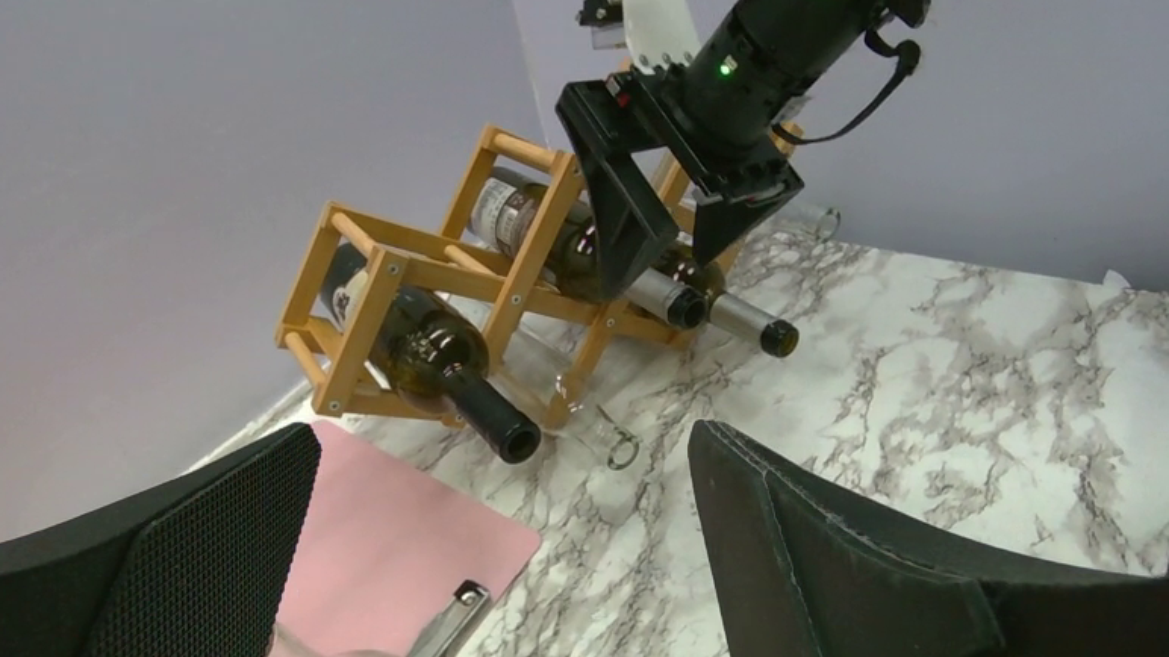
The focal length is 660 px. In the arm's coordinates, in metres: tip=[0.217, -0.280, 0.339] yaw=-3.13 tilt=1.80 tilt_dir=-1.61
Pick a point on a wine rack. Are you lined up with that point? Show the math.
Wine rack: at (385, 256)
Spot straight below the gripper: below the image
Error right in the image ≈ -0.107 m
Error up in the image ≈ 0.271 m
Image right, in the arm's axes = (cos(yaw), sin(yaw)) = (cos(-3.13), sin(-3.13)) = (-1.000, -0.012)
Image up, in the arm's axes = (-sin(yaw), cos(yaw)) = (0.012, -1.000)
Move = error right × image right + error up × image up = -0.107 × (-1.000, -0.012) + 0.271 × (0.012, -1.000) = (0.110, -0.270) m
Target = tip + move = (0.217, -0.280) + (0.110, -0.270) = (0.327, -0.550) m
Length of the move = √(0.110² + (-0.270)²) = 0.292 m
Lined up (within 0.02 m)? 0.292 ≥ 0.02, so no
